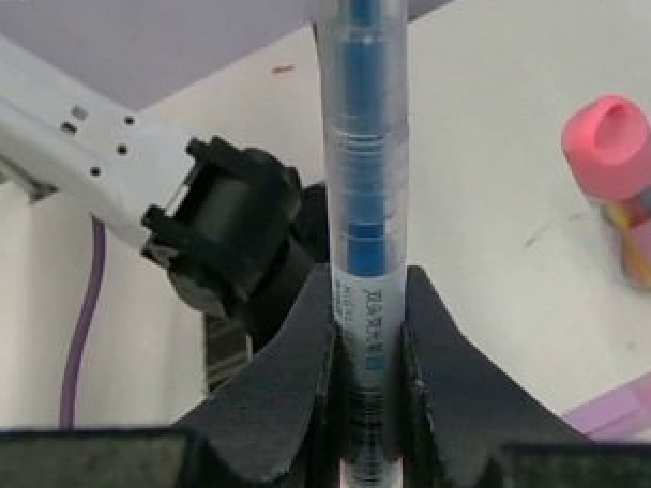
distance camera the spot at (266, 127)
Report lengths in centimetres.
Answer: 70
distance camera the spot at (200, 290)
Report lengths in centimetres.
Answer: 49
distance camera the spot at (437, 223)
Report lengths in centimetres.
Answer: 57
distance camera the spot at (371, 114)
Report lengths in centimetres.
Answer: 9
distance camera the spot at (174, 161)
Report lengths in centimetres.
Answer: 47
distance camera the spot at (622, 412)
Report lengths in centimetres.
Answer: 42
